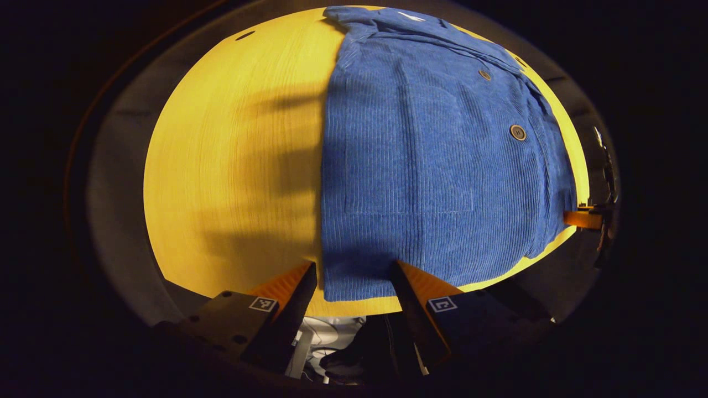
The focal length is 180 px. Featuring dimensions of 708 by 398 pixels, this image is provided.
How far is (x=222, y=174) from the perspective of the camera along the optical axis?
135mm

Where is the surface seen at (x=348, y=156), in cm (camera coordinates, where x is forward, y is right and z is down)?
(13.1, -0.4, -4.1)

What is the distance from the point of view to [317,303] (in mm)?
146

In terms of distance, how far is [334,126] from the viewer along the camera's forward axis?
0.131m

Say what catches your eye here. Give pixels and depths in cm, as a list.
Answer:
- round wooden table (232, 166): 13.4 cm
- blue corduroy garment (437, 166): 13.1 cm

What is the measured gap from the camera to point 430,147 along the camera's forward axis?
0.425 ft

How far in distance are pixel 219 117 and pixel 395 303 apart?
29.1 centimetres

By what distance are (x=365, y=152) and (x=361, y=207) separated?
0.048 meters

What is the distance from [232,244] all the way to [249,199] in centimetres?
5.6

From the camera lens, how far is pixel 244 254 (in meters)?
0.140

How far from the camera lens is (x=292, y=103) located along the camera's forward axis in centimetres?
13.1

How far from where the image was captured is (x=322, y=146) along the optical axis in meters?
0.133

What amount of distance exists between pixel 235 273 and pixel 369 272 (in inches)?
5.43

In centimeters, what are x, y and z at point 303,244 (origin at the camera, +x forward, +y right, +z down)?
(13.8, -4.2, 3.8)

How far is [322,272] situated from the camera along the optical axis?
0.141 m
